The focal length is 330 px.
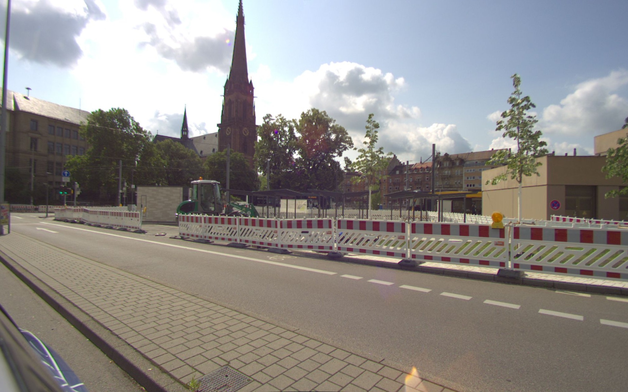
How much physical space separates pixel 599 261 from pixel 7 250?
1807cm

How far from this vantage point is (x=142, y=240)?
544 inches

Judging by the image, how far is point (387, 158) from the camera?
15860 mm

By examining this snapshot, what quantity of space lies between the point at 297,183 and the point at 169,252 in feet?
172

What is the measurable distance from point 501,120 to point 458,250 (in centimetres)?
574

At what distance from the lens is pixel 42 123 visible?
70.3 metres

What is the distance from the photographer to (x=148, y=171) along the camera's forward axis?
68524 millimetres

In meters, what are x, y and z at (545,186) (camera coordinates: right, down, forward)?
(14.12, -0.50, 19.50)

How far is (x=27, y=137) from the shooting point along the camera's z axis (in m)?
67.7

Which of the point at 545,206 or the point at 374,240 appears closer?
the point at 374,240

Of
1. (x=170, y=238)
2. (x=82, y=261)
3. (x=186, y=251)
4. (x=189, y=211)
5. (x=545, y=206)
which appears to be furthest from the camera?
(x=545, y=206)

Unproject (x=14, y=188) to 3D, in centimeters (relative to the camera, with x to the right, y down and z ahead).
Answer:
(-5398, -114, 5987)

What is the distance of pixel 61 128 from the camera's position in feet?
246

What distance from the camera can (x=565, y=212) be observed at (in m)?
19.1

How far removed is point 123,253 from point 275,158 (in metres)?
56.0

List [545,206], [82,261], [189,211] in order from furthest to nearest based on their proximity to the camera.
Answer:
1. [545,206]
2. [189,211]
3. [82,261]

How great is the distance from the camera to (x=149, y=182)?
232ft

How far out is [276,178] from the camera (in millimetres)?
63522

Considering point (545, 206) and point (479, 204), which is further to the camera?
point (479, 204)

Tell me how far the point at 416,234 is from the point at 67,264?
8.00 meters

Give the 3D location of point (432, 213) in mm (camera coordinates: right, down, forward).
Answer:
(10850, 1603, 28646)

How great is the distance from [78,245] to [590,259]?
1788 centimetres

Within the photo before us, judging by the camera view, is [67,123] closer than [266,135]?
No
